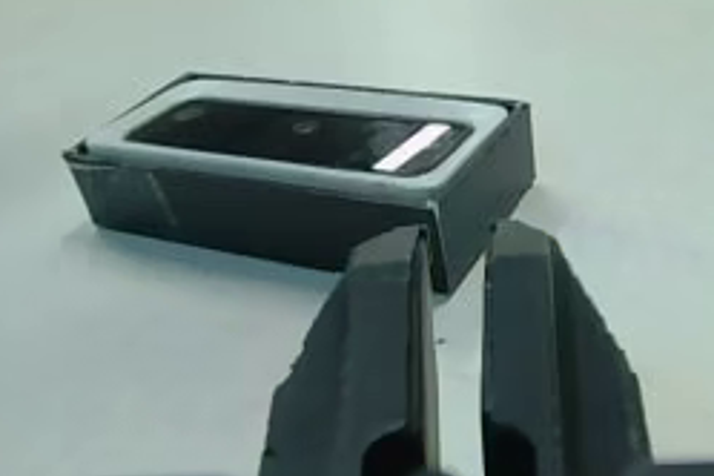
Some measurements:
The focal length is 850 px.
(1) how long the box in real life
Use inches.
Solution: 4.4
